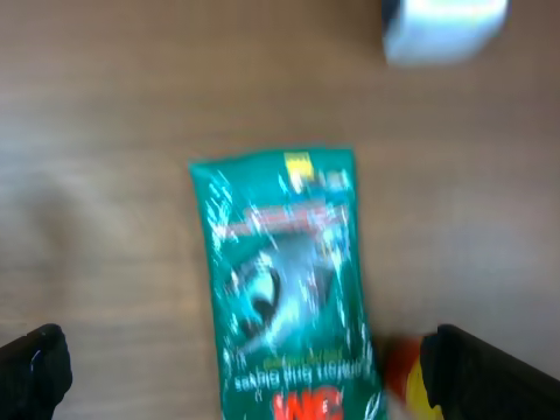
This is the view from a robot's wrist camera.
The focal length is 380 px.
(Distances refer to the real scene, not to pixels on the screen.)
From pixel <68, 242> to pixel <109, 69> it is 0.15 m.
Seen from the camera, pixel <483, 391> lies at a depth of 0.08 m.
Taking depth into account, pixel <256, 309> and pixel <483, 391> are 0.24 m apart.
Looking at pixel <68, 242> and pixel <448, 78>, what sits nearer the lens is pixel <68, 242>.
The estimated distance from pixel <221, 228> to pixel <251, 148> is 0.08 m.
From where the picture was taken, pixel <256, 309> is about 0.31 m away.
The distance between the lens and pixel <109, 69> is 0.32 m.
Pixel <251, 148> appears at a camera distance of 0.34 m.
